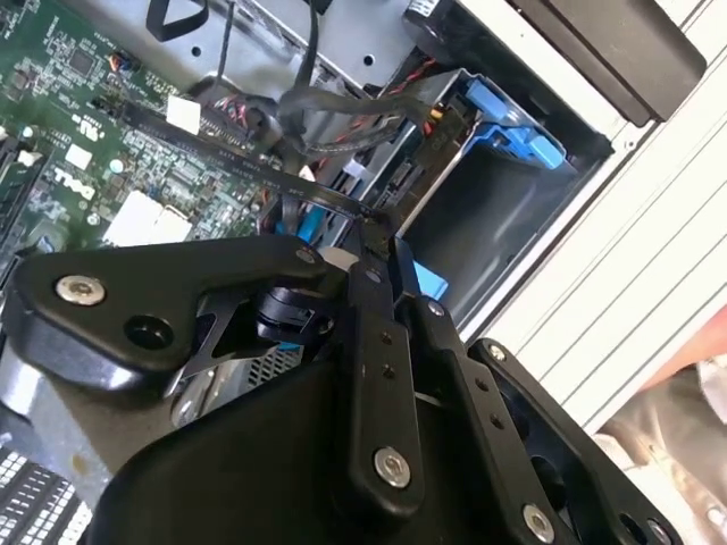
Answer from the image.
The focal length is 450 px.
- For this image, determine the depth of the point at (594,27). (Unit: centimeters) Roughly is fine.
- I'd estimate 16 centimeters.
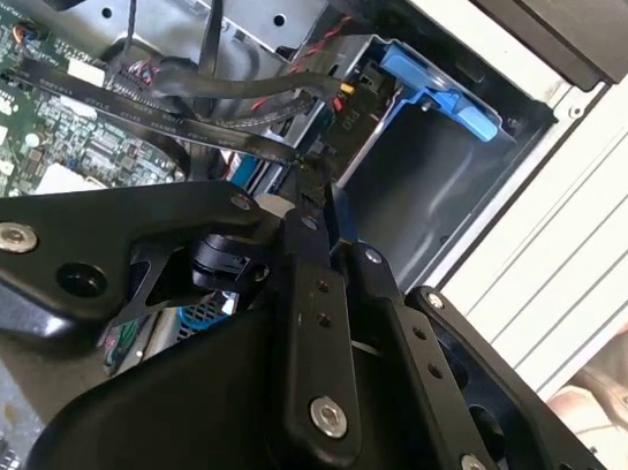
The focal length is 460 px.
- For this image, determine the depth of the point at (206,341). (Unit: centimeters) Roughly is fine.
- I'd estimate 8 centimeters.
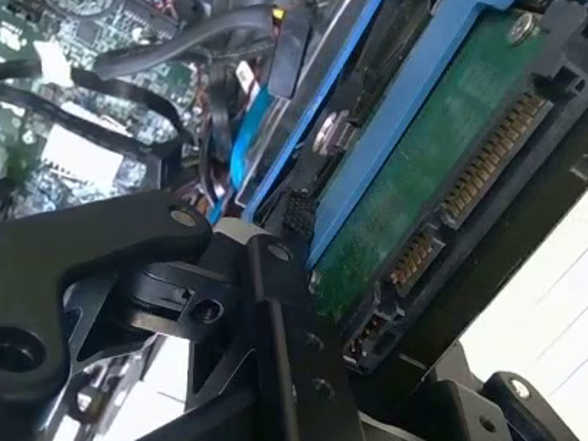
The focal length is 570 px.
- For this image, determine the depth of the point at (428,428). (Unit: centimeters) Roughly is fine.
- I'd estimate 10 centimeters.
